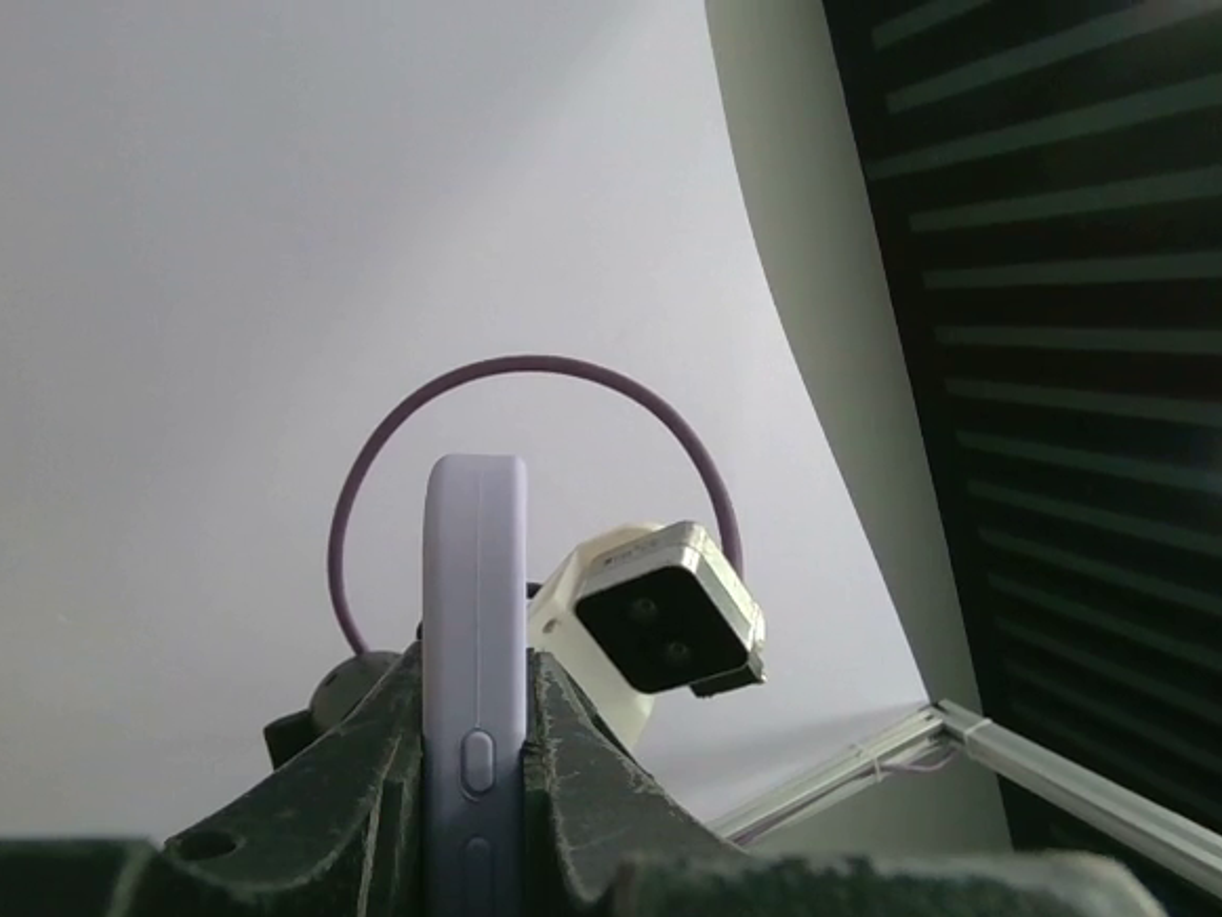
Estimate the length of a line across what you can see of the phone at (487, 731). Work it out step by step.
Real size ≈ 1.1 cm
Endpoints: (424, 732), (527, 731)
Apparent size = √((527 − 424)² + (732 − 731)²) = 103 px
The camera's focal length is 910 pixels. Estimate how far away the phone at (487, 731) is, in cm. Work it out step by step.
Depth = focal length × real size ÷ apparent size = 910 × 1.1 ÷ 103 = 9.7 cm
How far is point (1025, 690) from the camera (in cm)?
271.7
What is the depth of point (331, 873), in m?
0.063
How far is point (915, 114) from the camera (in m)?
2.216
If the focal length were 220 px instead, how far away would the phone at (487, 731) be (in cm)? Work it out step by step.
Depth = focal length × real size ÷ apparent size = 220 × 1.1 ÷ 103 = 2.3 cm
